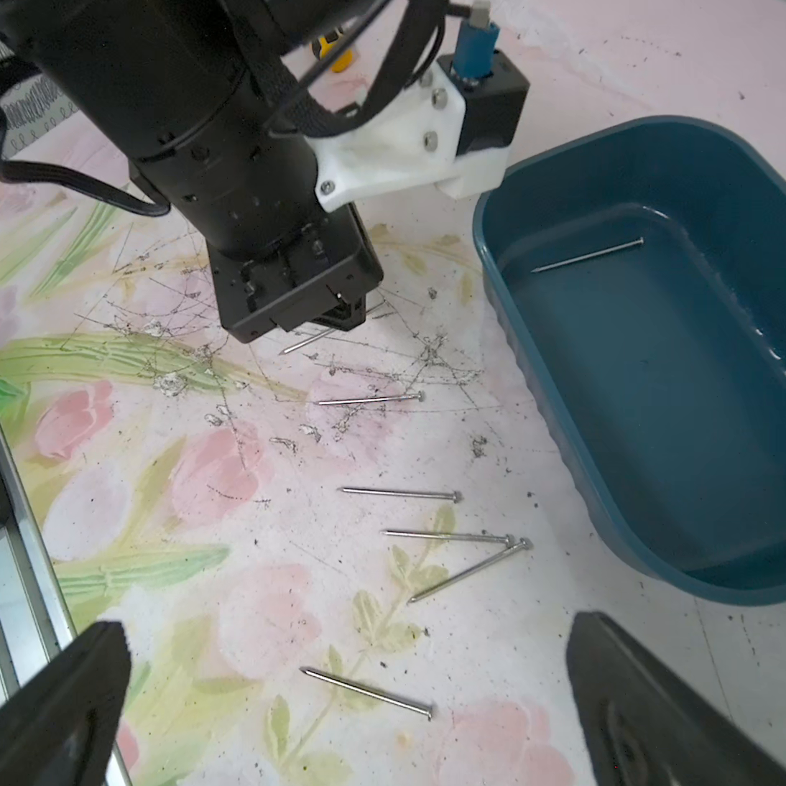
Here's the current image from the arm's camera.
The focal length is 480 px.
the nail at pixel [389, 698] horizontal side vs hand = right
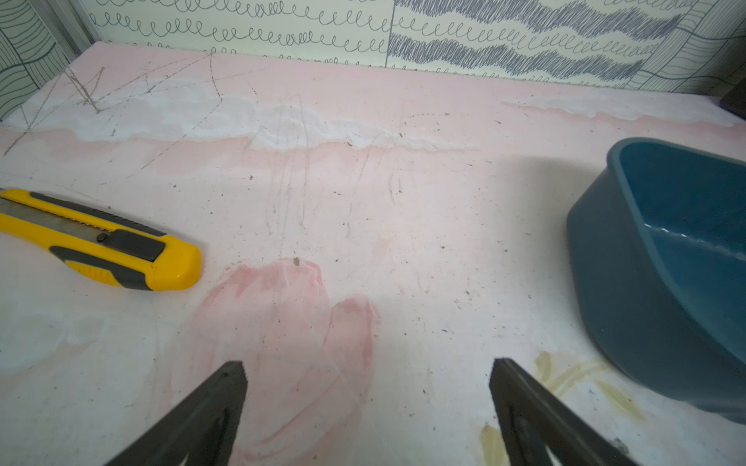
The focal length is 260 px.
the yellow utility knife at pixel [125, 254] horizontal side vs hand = left
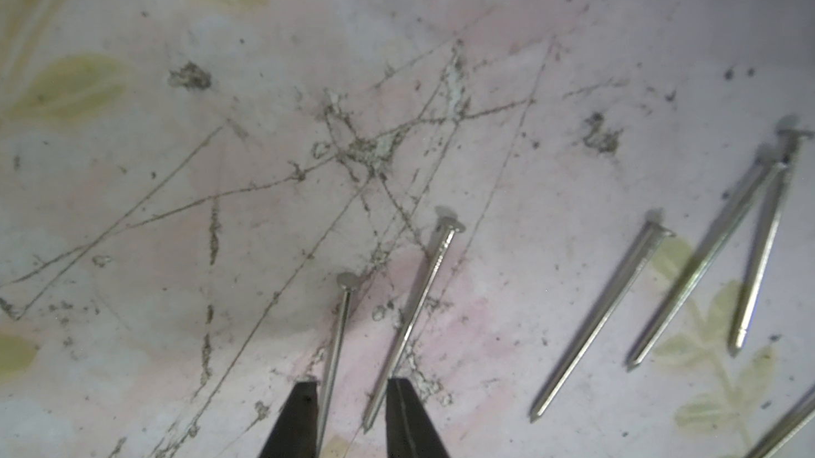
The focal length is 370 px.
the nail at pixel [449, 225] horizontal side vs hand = right
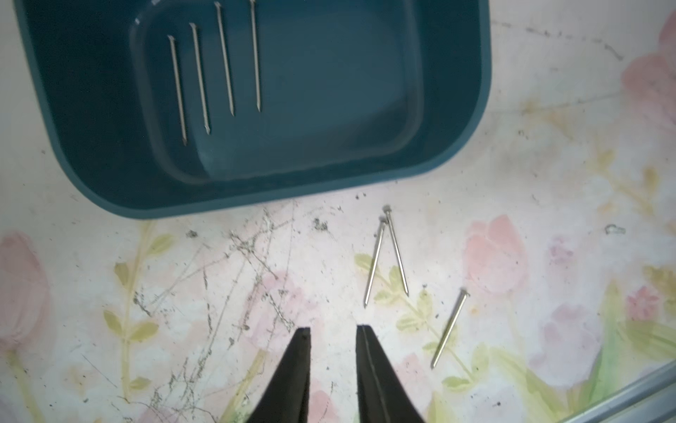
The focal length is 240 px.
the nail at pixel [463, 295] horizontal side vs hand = right
